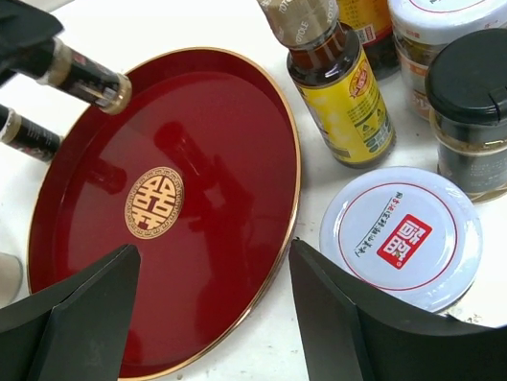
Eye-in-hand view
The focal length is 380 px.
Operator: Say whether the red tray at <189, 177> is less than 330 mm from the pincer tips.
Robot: Yes
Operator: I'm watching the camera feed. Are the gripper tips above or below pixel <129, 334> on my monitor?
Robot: Above
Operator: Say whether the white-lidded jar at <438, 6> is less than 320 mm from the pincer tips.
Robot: Yes
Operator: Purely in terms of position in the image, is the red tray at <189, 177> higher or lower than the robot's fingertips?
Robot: Higher
